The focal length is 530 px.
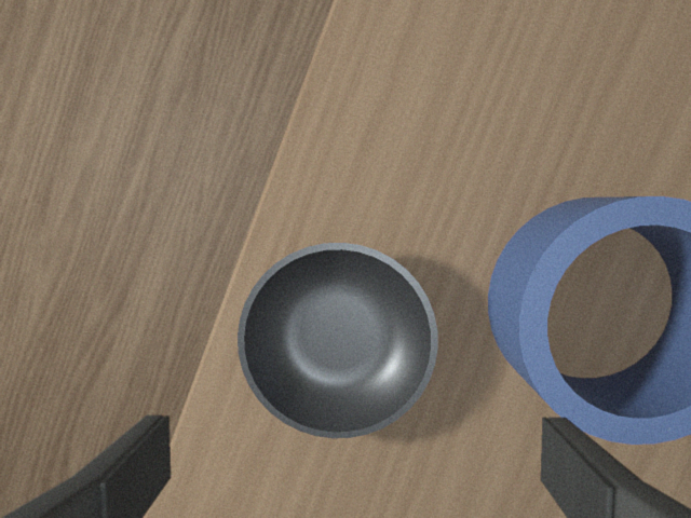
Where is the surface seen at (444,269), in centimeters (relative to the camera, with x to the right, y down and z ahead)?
(4.7, 0.5, 25.2)

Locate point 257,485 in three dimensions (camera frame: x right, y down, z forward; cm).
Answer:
(-4.4, 11.2, 26.5)

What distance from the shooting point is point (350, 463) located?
0.264 m

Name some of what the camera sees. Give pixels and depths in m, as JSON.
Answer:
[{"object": "bowl", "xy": [337, 340], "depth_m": 0.253}]

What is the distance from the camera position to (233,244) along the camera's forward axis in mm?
973

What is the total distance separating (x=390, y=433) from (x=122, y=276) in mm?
842

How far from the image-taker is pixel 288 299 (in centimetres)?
24.9

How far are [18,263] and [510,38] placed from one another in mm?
1009

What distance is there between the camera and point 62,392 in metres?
1.008

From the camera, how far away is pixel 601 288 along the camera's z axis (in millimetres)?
252

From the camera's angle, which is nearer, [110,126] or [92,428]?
[110,126]

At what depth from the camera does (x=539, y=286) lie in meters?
0.204

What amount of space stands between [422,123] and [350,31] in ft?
0.172

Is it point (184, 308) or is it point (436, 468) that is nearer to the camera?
point (436, 468)

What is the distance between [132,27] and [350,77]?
2.786 feet

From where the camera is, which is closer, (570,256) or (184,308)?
(570,256)

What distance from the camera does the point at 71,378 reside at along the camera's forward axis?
1005mm

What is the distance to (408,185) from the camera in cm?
24.8
